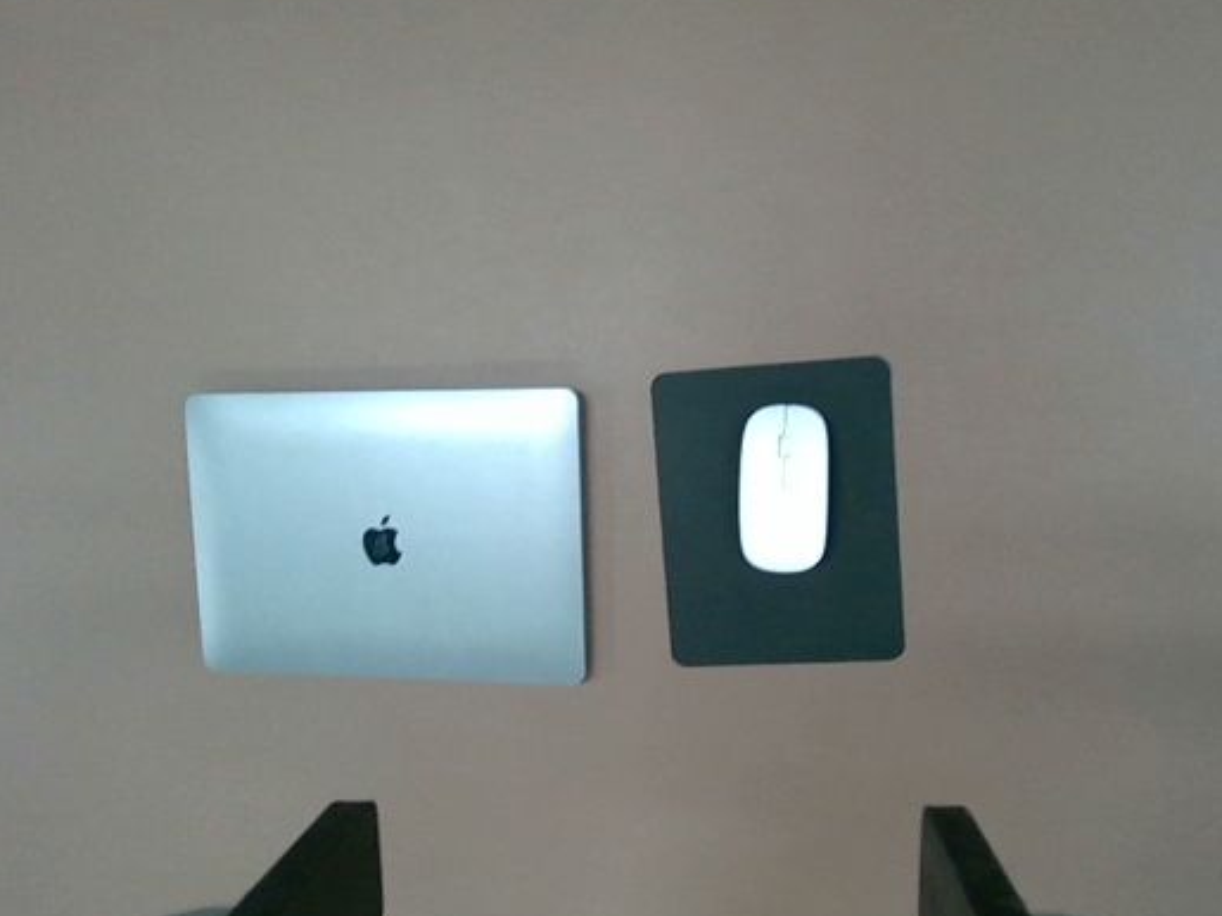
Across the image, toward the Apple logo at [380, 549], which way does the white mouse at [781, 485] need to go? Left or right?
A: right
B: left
B
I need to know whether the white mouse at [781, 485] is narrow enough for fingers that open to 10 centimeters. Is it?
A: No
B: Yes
B
